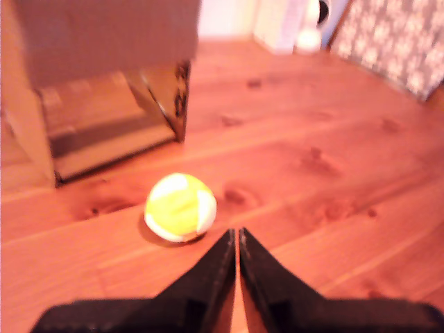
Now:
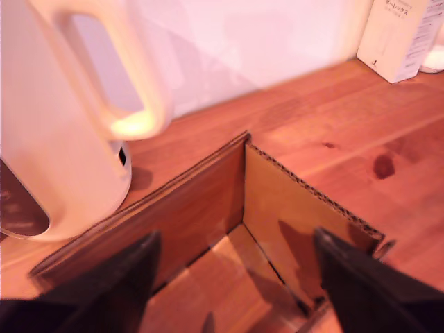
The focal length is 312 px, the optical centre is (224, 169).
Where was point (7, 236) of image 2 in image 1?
out of view
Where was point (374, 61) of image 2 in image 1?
[263, 34]
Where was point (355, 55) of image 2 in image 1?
[251, 32]
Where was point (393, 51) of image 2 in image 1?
[274, 23]
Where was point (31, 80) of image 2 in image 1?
out of view
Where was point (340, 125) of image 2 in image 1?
[230, 61]
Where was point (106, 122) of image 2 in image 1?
out of view
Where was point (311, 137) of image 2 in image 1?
[206, 63]
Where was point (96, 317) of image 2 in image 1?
on the gripper
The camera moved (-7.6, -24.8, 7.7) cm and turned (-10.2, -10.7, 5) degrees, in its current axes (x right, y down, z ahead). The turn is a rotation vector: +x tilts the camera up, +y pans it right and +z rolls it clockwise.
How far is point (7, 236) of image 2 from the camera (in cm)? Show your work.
Match in image 1: out of view, so can't triangulate
Depth ≈ 37.9 cm
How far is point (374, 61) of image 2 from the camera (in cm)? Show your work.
Match in image 1: (263, 34)
Lens distortion: small
With the camera's turn undone = (263, 34) rotated by (10.2, 10.7, -5) degrees = (315, -52)
Shift in y = -52 - 61 = -113 px
Pixels from centre = -52 - 169 = -221 px
Depth = (focal length · move down - pixels from centre · move ahead) / shift = (312 · (-24.8) - (-221) · 7.7) / (-113) = (-7737.6 - (-1701.7)) / (-113) = -6035.9 / (-113) = 53.4 cm
